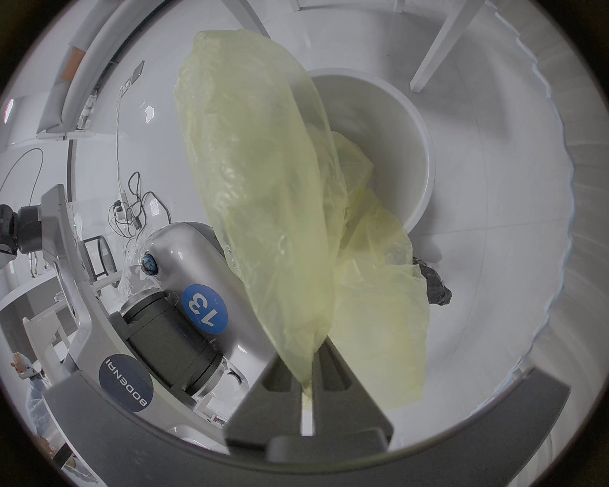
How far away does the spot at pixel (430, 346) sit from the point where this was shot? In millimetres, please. 448 millimetres.
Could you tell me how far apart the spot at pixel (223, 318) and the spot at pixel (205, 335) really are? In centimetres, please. 7.4 centimetres.
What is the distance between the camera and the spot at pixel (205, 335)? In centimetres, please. 26.3 centimetres.
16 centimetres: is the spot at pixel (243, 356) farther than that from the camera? Yes.
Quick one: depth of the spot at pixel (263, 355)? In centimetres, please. 26.6 centimetres.
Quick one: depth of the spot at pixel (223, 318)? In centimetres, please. 24.8 centimetres.
